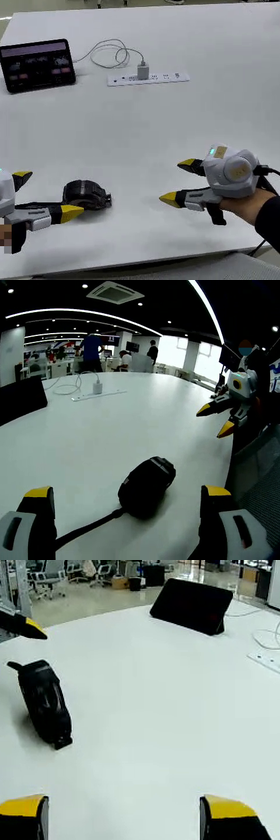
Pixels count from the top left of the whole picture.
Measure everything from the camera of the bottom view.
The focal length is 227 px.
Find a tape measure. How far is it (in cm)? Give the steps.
Location: (44, 702)
Edge pixels: (29, 664), (64, 746)
Size in the image = √((64 - 29)² + (746 - 664)²) = 89 px
Physical size ≈ 10.9 cm
Distance from the camera = focal length · physical size / size in the image = 227 · 10.9 / 89 = 27.8 cm
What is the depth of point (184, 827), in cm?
18.0
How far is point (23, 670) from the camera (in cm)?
26.1
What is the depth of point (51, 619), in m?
3.01
